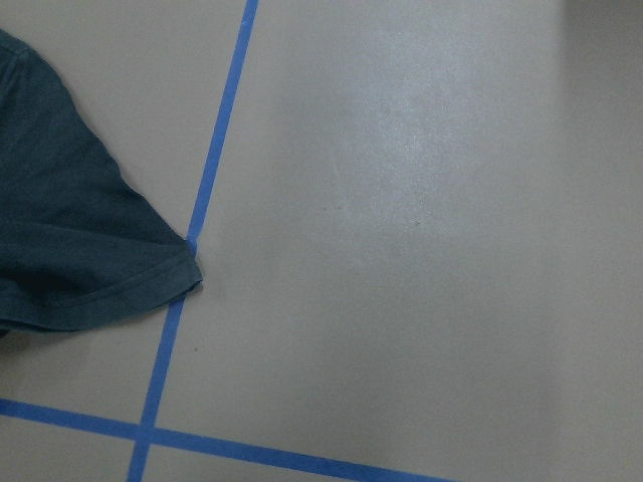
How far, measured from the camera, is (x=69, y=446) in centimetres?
29.9

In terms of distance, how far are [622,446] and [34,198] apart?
0.44 metres

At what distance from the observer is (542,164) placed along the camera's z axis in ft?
1.10

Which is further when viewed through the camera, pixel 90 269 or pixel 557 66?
pixel 557 66

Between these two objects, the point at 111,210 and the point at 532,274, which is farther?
the point at 111,210

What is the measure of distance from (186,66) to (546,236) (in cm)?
30.2

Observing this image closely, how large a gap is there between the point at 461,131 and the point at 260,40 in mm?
176

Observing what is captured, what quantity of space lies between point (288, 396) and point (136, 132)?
9.05 inches

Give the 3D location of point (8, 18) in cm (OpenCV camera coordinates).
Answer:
(-26.9, -19.0, 39.5)

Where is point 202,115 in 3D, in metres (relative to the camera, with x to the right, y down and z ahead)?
(-0.093, -0.096, 0.361)

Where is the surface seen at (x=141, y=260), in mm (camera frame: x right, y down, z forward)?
(-126, 15, 323)

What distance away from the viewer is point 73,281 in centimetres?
32.0

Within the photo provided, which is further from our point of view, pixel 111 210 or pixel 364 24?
pixel 364 24

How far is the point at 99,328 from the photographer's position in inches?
12.65

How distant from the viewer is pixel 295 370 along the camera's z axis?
0.30 m

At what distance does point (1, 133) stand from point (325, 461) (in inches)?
13.58

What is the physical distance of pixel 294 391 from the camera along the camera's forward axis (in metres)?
0.30

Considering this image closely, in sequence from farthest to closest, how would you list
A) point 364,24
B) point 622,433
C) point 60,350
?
1. point 364,24
2. point 60,350
3. point 622,433

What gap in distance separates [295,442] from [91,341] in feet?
0.51

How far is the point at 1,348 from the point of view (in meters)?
0.32

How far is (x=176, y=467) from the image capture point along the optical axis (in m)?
0.29

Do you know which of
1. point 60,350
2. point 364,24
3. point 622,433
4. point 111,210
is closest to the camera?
point 622,433

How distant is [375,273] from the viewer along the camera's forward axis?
0.32 m
